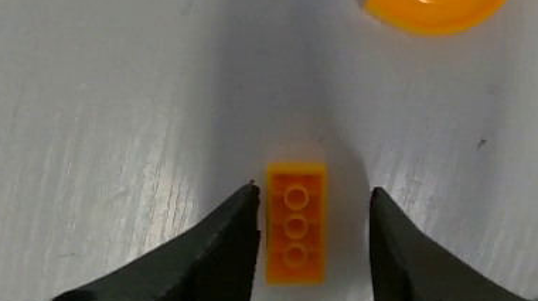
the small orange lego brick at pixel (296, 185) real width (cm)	1.6
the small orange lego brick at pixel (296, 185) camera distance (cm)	15.0
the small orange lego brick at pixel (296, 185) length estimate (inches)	1.4
